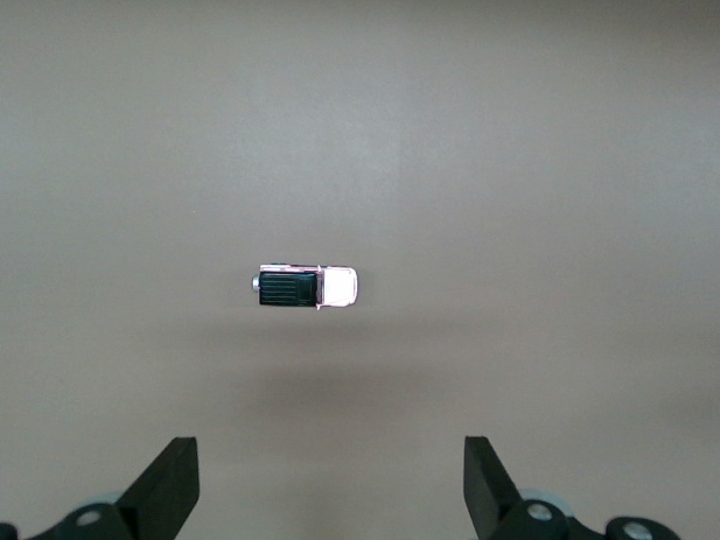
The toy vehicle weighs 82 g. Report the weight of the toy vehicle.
82 g
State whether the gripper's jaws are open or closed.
The gripper's jaws are open, with a wide gap between them.
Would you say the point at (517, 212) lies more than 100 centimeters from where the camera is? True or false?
False
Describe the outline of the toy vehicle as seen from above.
Roughly rectangular with rounded front corners
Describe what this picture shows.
A small toy jeep with a pale pink body and a dark roof sits on a plain grey surface, with two black gripper fingers at the bottom of the view.
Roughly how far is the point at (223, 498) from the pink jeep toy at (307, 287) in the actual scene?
33.9 centimeters
